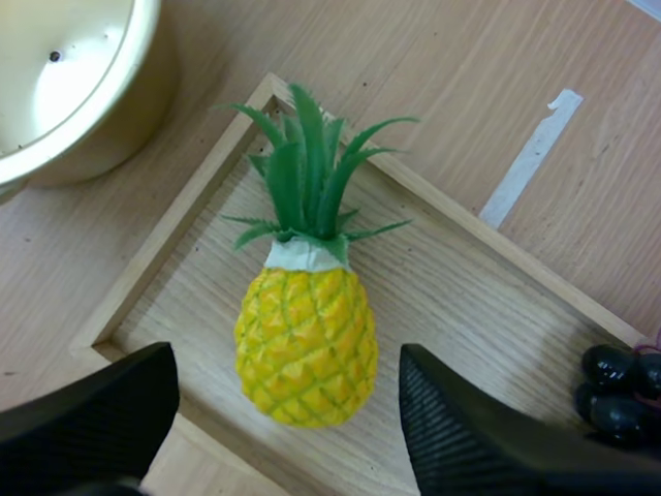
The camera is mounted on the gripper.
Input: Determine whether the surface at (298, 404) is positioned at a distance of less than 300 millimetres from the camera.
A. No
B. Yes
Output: B
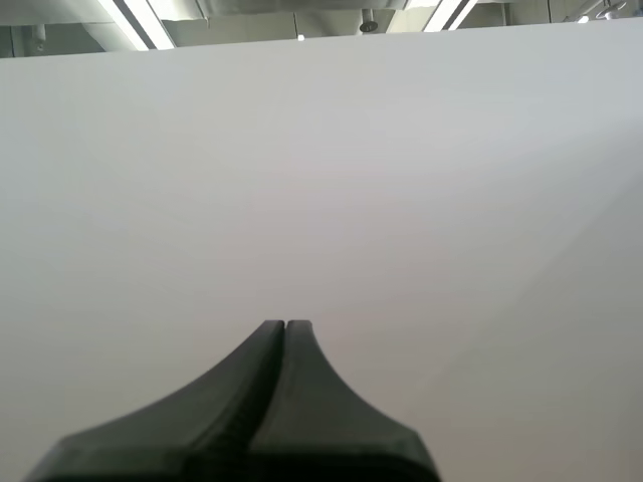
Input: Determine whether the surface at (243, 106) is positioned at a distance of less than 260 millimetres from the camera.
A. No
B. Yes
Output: A
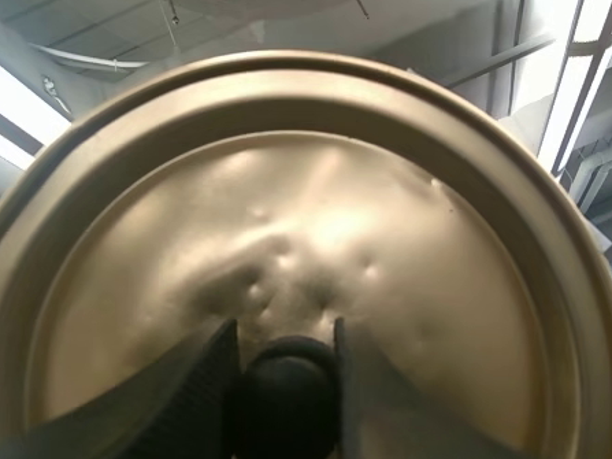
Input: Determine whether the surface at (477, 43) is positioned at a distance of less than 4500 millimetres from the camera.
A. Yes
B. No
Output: A
